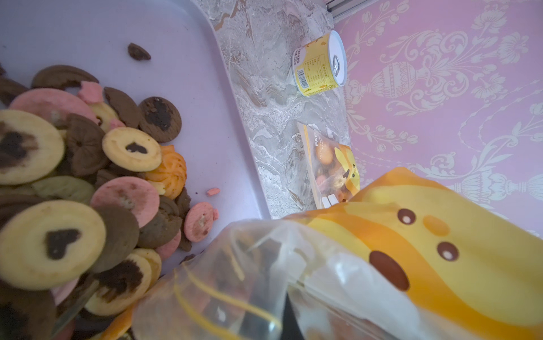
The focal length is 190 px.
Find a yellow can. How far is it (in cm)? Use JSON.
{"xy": [319, 59], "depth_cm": 27.5}
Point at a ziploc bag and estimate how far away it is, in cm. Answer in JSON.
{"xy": [334, 177], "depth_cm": 35.6}
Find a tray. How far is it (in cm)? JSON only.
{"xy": [80, 33], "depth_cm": 11.1}
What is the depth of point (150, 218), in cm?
11.4
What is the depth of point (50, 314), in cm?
7.4
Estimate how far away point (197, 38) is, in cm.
17.1
